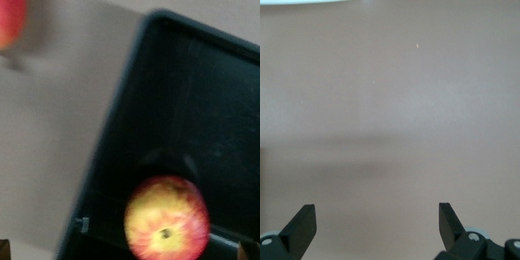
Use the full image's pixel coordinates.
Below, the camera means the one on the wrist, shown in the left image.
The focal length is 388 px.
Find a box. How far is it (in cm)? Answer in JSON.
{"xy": [225, 102], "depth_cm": 33.7}
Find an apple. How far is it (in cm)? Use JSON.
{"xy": [166, 222], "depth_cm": 30.2}
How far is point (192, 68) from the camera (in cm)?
32.9
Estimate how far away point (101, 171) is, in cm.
36.2
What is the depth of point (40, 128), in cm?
35.5
